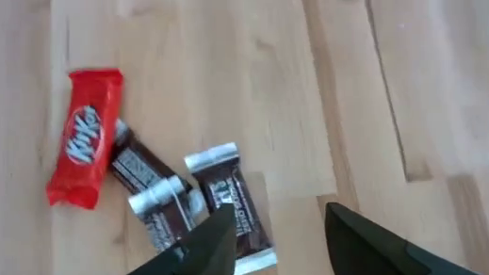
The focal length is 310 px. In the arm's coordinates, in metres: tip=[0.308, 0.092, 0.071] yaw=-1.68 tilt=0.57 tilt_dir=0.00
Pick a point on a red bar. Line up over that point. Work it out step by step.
Red bar: at (86, 137)
Spot straight below the gripper: (285, 225)
Error right in the picture ~ -0.117 m
Error up in the picture ~ 0.051 m
Picture right, in the arm's axes = (cos(yaw), sin(yaw)) = (cos(-1.68), sin(-1.68)) = (-0.109, -0.994)
Picture up, in the arm's axes = (-sin(yaw), cos(yaw)) = (0.994, -0.109)
Move = error right * picture right + error up * picture up = -0.117 * (-0.109, -0.994) + 0.051 * (0.994, -0.109) = (0.063, 0.111) m
Target = tip + move = (0.308, 0.092) + (0.063, 0.111) = (0.371, 0.203) m
Distance to move = sqrt(0.063**2 + 0.111**2) = 0.128 m
Lined up already (within 0.02 m)? 0.128 >= 0.02, so no
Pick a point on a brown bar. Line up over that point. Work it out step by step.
Brown bar: at (246, 220)
Spot straight below the gripper: (285, 225)
Error right in the picture ~ -0.022 m
Error up in the picture ~ 0.003 m
Picture right, in the arm's axes = (cos(yaw), sin(yaw)) = (cos(-1.68), sin(-1.68)) = (-0.109, -0.994)
Picture up, in the arm's axes = (-sin(yaw), cos(yaw)) = (0.994, -0.109)
Move = error right * picture right + error up * picture up = -0.022 * (-0.109, -0.994) + 0.003 * (0.994, -0.109) = (0.005, 0.022) m
Target = tip + move = (0.308, 0.092) + (0.005, 0.022) = (0.313, 0.114) m
Distance to move = sqrt(0.005**2 + 0.022**2) = 0.023 m
Lined up already (within 0.02 m)? 0.023 >= 0.02, so no
